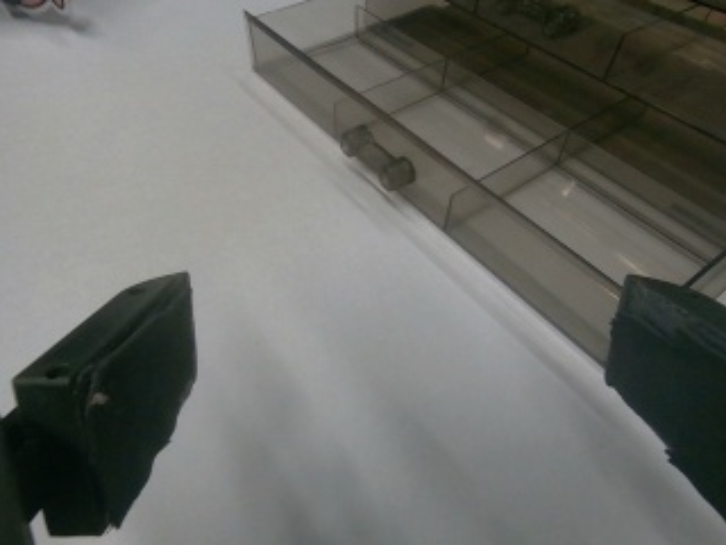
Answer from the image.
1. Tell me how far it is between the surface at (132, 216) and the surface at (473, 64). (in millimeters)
187 mm
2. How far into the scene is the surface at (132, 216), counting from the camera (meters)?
0.187 m
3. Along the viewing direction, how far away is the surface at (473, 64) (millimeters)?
262 mm
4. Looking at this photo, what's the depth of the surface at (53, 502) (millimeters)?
63 mm
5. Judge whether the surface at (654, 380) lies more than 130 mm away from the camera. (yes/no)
no
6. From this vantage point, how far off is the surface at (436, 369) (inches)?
5.9 in
